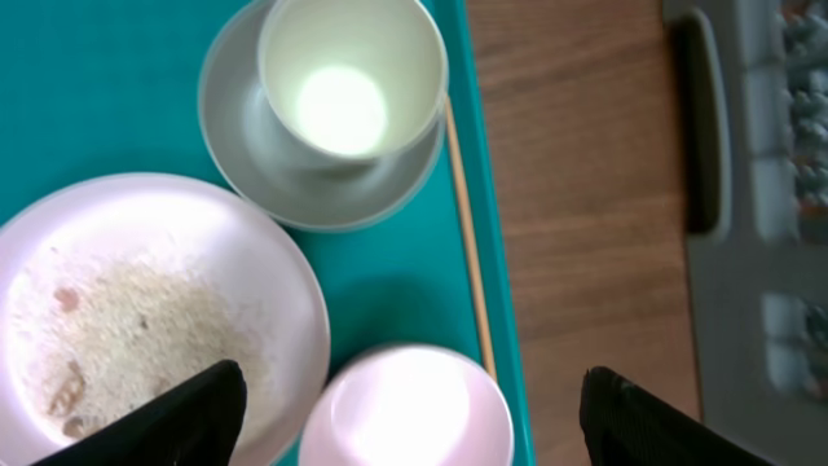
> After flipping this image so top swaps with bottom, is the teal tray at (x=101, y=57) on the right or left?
Left
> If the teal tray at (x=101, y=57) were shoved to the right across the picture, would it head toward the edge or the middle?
The middle
